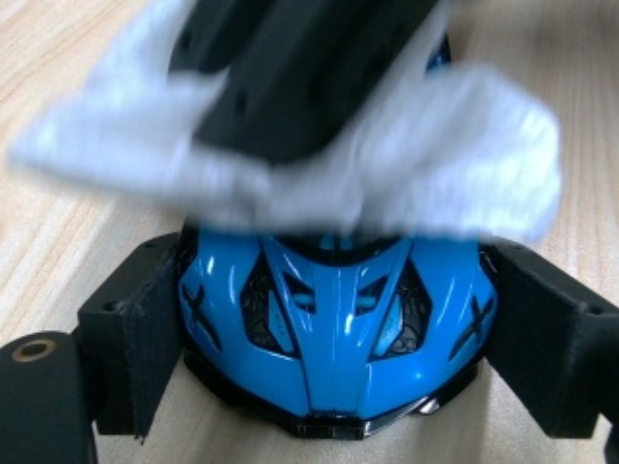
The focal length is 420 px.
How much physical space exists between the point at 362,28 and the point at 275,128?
0.064ft

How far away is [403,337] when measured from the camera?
7.2cm

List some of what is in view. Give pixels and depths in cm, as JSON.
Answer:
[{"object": "wipe", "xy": [461, 165], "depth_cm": 7.7}]

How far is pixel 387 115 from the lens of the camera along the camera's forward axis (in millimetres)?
75

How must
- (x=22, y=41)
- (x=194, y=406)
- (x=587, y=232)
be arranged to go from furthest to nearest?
(x=22, y=41)
(x=587, y=232)
(x=194, y=406)

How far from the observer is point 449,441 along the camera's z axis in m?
0.093

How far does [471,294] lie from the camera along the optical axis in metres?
0.075

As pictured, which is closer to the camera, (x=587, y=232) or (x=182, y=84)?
(x=182, y=84)

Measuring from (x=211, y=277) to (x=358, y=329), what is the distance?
0.089 ft

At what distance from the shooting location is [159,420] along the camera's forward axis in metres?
0.092

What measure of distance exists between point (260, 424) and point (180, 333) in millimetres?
31

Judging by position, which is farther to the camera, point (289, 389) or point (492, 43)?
point (492, 43)

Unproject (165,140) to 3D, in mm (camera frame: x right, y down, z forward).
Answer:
(-22, -14, 62)

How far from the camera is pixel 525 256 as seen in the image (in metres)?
0.078

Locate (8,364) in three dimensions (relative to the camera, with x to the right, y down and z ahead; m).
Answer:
(-0.039, 0.017, 0.051)

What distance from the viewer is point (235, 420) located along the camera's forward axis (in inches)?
3.66

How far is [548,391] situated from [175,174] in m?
0.067

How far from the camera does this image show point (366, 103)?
0.073m
